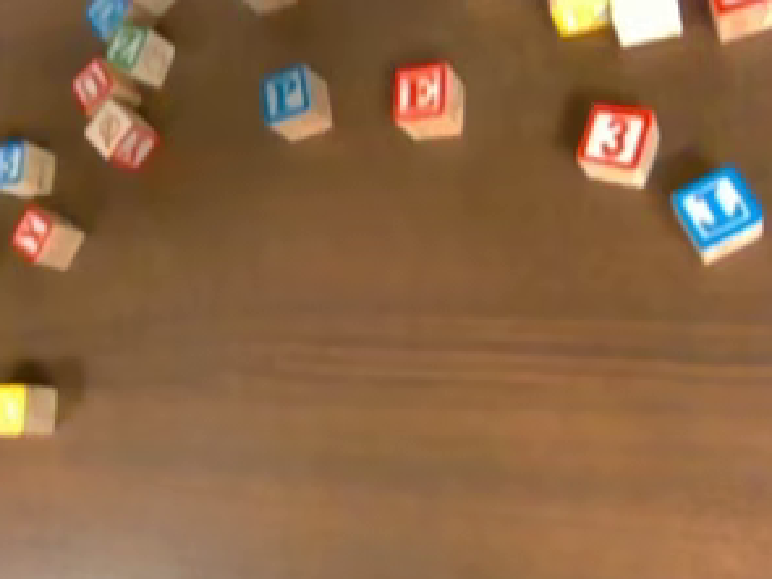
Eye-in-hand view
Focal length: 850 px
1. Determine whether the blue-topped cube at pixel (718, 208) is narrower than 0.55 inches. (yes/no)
No.
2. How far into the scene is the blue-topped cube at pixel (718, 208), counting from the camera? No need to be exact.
39 centimeters.
